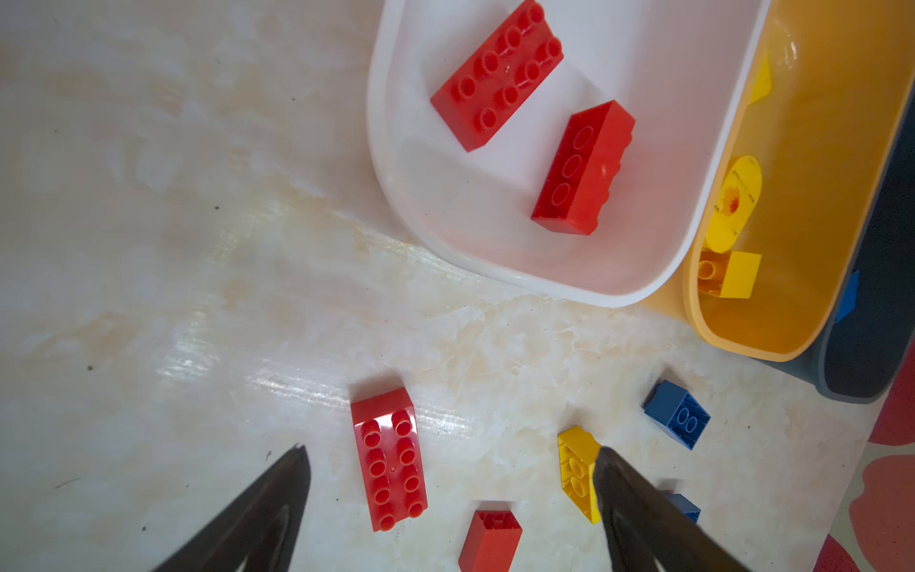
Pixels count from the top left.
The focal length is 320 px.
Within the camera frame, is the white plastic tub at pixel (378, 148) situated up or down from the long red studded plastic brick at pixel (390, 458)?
up
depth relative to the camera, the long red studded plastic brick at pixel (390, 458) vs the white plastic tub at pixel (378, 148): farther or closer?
farther
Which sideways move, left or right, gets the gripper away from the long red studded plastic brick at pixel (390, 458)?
right
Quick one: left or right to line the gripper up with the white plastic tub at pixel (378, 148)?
left
